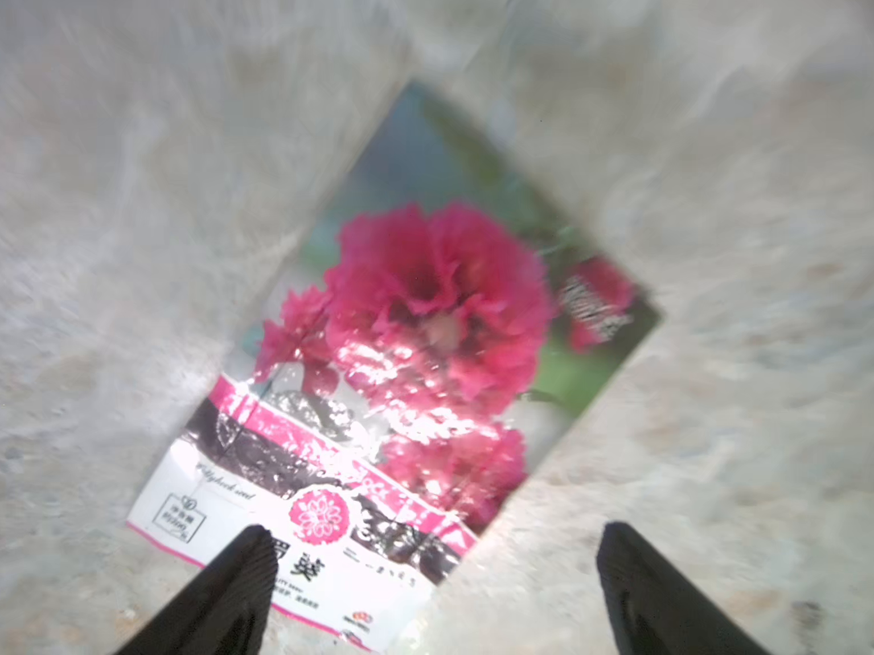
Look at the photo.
The TCP, moving up or down in the tool frame to center on the packet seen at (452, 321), needs to go 1.1 inches up.
The axial distance from the jaws to the packet is 2.1 inches.
I need to move sideways to line up with the packet, and the move is 0.2 inches to the right.
